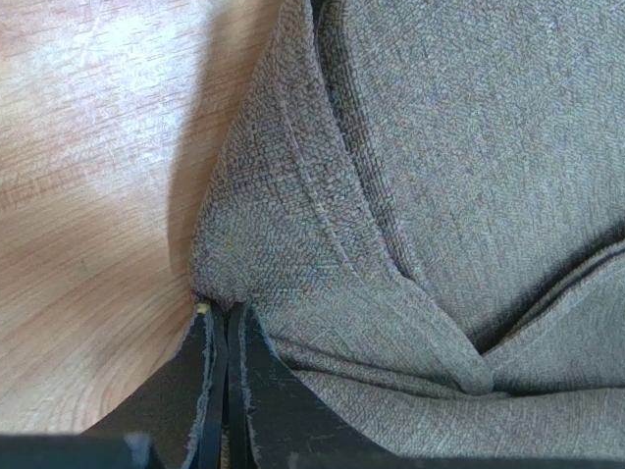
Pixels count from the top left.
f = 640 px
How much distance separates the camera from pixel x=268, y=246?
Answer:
~14.4 cm
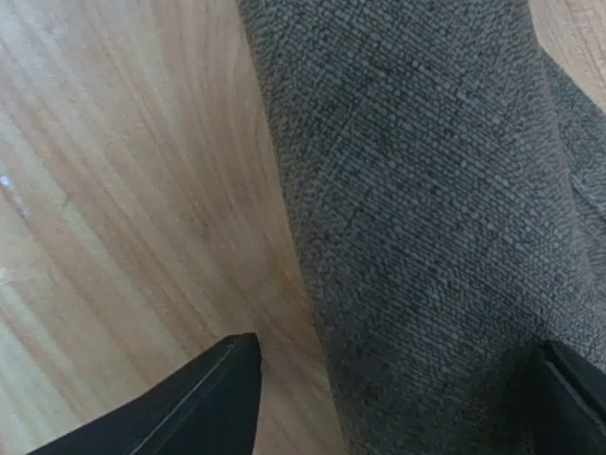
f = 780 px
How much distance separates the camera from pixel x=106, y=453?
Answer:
~9.2 cm
